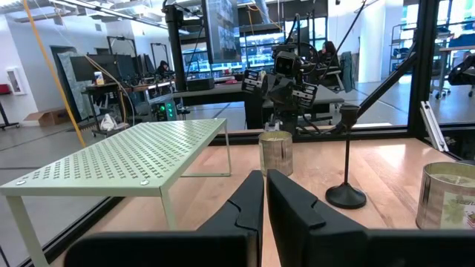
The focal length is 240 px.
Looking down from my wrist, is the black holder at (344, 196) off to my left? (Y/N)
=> N.
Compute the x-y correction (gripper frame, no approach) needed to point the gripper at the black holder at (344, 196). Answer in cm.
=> The sideways and vertical offset from the gripper's axis to the black holder at (344, 196) is 17.4 cm to the right and 18.8 cm down.
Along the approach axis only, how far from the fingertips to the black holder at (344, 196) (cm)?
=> In the gripper's forward direction, the gap from the tips to the black holder at (344, 196) measures 26.5 cm.
